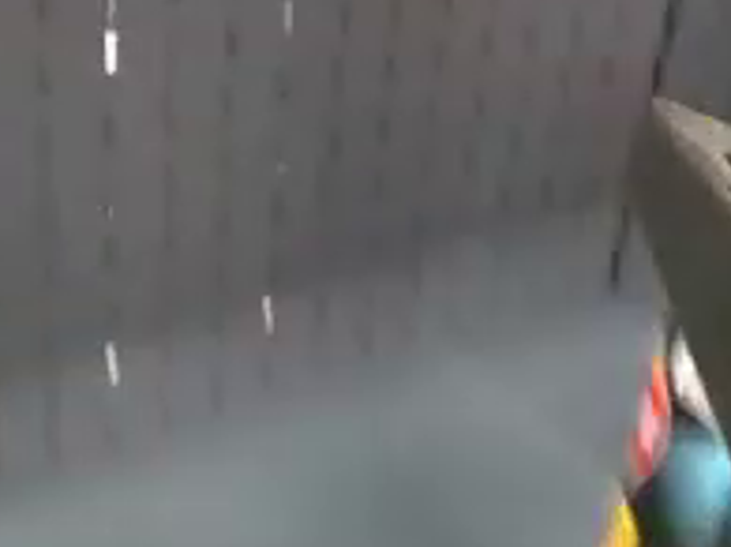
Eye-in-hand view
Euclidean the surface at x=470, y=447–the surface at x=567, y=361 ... 0.088 m.
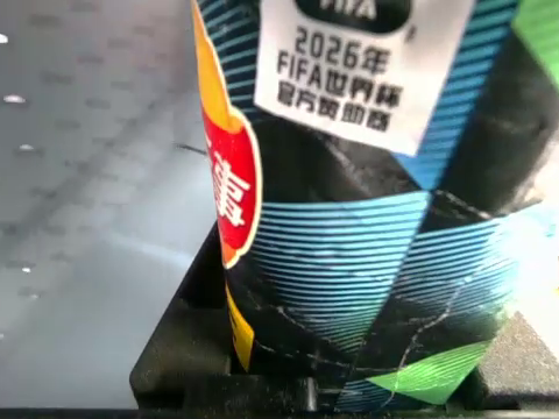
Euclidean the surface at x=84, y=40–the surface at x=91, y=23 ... 0.008 m.
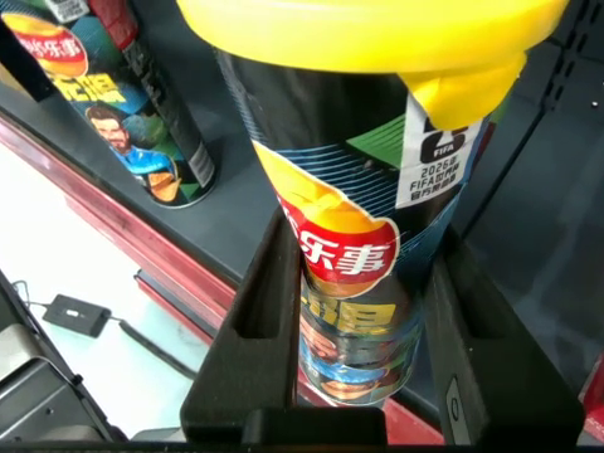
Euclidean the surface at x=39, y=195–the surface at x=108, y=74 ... 1.683 m.
